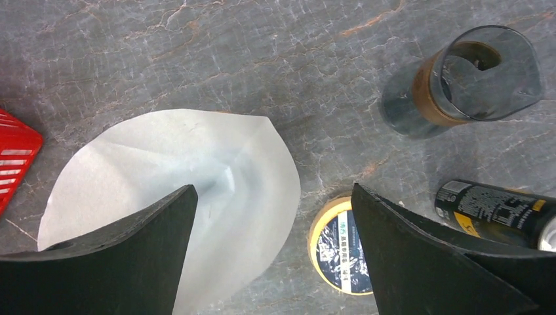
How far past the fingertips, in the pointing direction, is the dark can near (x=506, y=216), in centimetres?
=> Approx. 2.5 centimetres
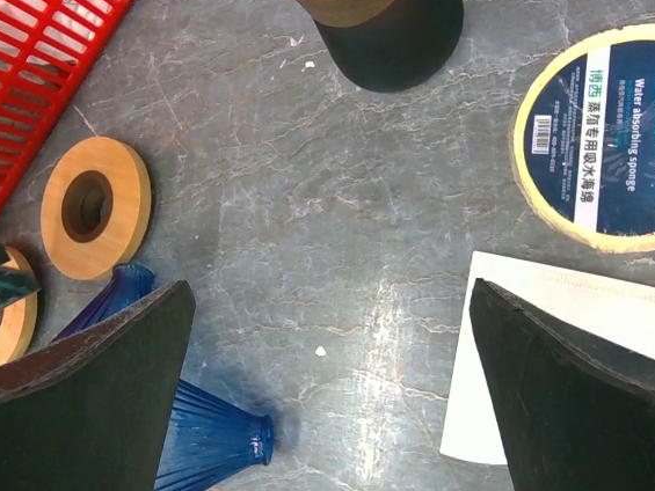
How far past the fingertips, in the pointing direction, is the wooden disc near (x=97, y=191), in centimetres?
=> Approx. 21.5 centimetres
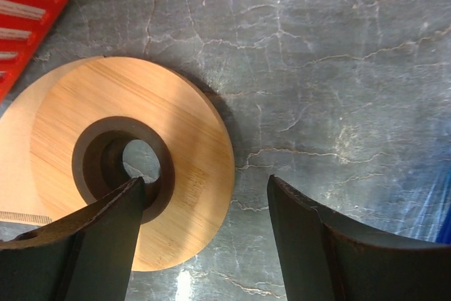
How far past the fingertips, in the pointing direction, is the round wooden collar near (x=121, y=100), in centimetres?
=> Approx. 2.7 centimetres
